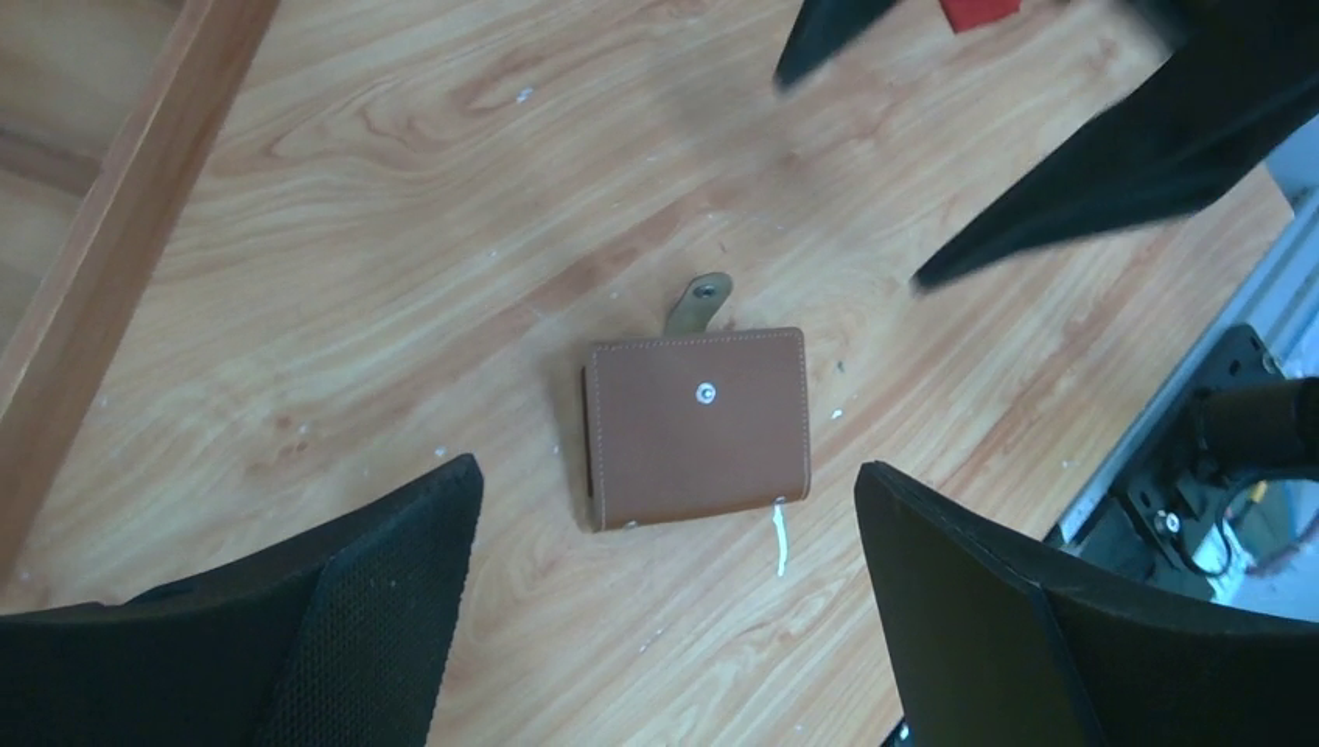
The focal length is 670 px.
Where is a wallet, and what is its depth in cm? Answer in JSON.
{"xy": [699, 420], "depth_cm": 29.1}
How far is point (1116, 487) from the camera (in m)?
0.414
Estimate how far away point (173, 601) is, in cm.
6.7
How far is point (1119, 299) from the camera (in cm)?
44.8
